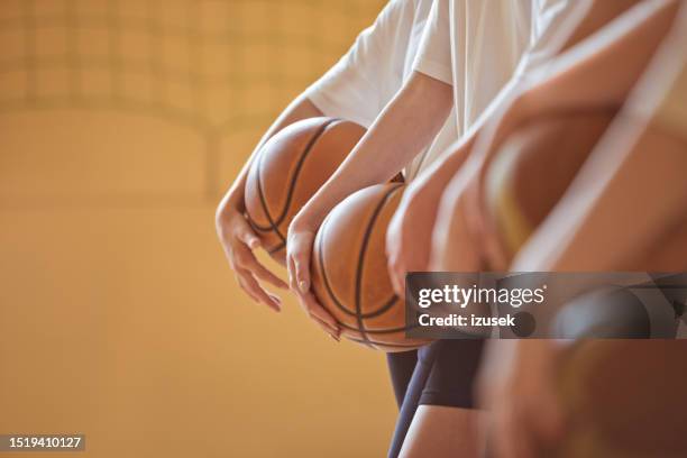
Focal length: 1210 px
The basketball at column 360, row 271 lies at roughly 66.7 in from the camera.
